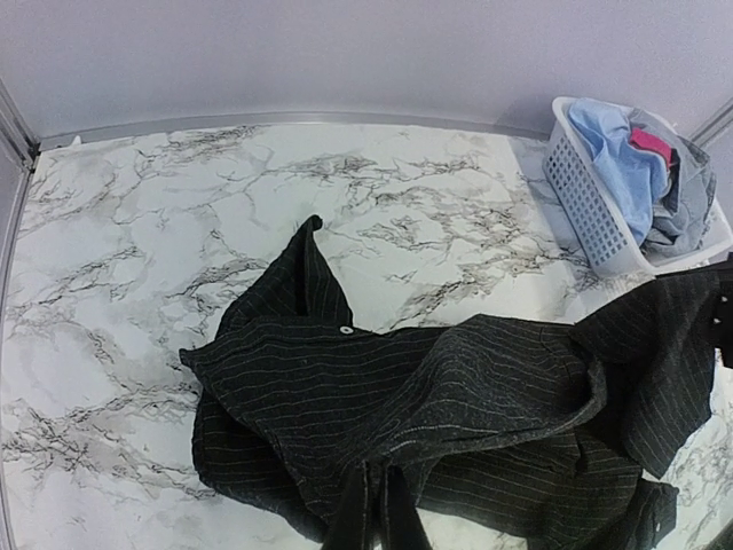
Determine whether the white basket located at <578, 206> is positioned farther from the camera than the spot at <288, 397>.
Yes
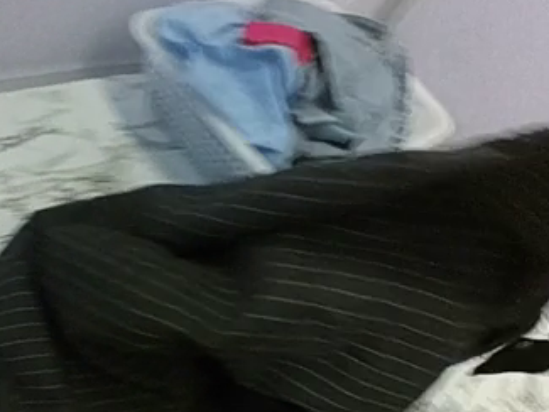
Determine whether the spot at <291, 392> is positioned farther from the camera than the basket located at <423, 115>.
No
